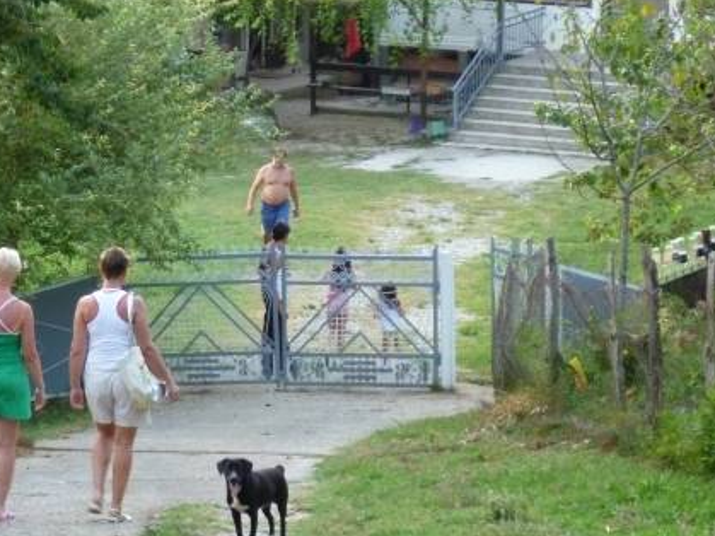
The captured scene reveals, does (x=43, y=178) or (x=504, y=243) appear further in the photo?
(x=504, y=243)

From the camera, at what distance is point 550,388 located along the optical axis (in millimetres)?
15891

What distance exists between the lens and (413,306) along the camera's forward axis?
70.7 ft

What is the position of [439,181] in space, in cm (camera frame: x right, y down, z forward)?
(130, -137, 3308)

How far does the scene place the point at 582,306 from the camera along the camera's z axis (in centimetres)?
1655

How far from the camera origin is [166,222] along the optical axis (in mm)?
19688

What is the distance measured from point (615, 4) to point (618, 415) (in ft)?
24.1

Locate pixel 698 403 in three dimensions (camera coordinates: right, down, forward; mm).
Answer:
(2182, 868, 13499)

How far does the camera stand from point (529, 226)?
29550mm

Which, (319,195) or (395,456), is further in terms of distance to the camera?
(319,195)

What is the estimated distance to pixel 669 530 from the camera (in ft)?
36.1

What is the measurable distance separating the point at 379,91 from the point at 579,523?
1146 inches

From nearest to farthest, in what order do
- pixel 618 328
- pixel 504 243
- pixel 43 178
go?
pixel 618 328 < pixel 43 178 < pixel 504 243

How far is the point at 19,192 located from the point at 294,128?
19565 mm

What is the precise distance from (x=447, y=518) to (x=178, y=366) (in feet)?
25.6

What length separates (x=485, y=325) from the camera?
22.7 metres

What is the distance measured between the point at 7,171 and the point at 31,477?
478 centimetres

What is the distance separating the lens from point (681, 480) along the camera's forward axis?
12441 mm

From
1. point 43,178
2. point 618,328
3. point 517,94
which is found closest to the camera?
point 618,328

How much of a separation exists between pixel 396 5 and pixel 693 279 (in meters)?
18.5

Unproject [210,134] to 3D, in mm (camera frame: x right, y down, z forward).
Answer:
(-1501, -1372, 21240)

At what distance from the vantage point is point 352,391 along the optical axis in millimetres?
19556

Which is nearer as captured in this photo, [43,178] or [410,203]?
[43,178]
